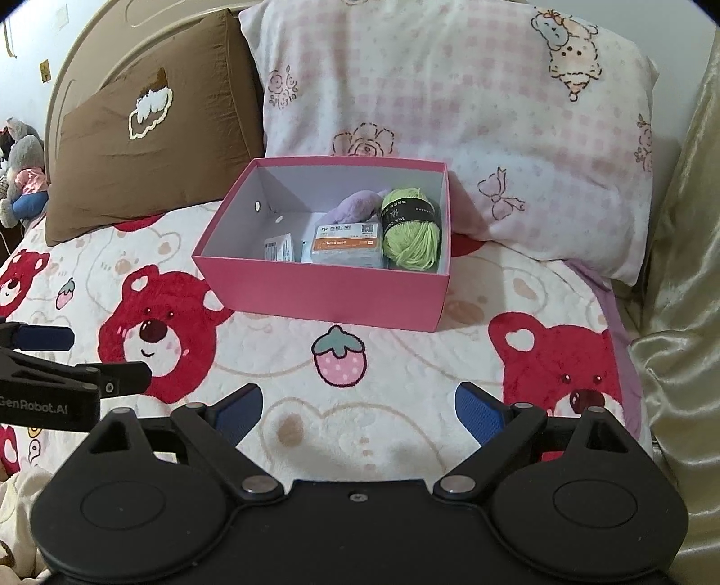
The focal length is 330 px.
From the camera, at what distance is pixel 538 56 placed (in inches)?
11.62

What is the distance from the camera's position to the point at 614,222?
0.359 m

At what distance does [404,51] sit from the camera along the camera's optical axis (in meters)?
0.348

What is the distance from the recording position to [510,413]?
0.097 m

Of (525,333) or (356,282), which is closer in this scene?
(356,282)

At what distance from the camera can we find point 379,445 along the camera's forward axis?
1.045ft

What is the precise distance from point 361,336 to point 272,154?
0.346m

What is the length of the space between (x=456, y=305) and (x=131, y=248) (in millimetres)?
580

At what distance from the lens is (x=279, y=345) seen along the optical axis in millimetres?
399

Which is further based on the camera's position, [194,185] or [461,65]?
[194,185]

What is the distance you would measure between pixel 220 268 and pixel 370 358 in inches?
7.86

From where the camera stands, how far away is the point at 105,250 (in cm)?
53.1

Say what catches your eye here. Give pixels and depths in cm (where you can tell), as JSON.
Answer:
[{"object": "stitched cloud", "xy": [154, 102], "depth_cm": 44.1}, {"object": "soft pink checked pillow", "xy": [450, 90], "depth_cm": 36.5}, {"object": "orange label", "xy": [344, 245], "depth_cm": 40.8}, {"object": "black paper band", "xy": [408, 211]}]

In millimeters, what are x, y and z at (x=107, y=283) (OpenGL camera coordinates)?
(-456, 52, -481)

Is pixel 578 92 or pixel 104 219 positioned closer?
pixel 578 92

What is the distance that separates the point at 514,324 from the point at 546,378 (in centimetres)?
8.1

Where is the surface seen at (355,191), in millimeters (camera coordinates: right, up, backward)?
(-6, 179, -477)

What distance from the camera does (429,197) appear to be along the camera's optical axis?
45.7cm
